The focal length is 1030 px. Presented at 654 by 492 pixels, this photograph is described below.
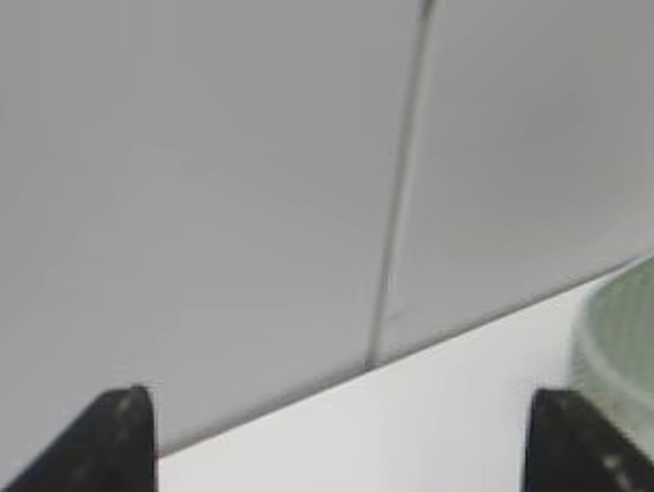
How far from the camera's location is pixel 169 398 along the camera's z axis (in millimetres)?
382

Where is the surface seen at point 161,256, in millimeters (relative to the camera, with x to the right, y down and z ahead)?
(-54, 3, 338)

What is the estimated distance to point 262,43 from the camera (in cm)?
31.0

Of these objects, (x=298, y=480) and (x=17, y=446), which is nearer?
(x=17, y=446)

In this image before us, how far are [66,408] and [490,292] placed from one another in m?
0.199

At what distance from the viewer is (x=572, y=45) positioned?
396 mm

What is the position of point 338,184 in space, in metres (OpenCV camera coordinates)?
(0.004, -0.022, 0.367)

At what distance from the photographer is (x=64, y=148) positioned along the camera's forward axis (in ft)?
0.957

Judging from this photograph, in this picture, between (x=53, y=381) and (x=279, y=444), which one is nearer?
(x=53, y=381)

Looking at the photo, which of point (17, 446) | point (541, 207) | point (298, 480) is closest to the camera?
point (17, 446)

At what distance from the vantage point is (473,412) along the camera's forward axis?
43.0cm

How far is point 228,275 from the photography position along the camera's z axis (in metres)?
0.362

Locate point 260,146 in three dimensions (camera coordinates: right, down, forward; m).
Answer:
(-0.022, -0.032, 0.334)

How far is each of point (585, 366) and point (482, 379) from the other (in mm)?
112

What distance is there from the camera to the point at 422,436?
0.418 meters

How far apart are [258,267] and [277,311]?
27mm

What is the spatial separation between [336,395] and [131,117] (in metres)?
0.175

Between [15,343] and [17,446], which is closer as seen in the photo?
[15,343]

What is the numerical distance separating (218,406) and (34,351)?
0.299ft

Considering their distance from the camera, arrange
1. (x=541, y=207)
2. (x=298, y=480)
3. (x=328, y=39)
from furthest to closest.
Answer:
(x=541, y=207) → (x=298, y=480) → (x=328, y=39)

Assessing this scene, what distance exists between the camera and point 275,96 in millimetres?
325

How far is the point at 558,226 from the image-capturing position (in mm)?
468

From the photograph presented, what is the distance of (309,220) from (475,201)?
0.276ft
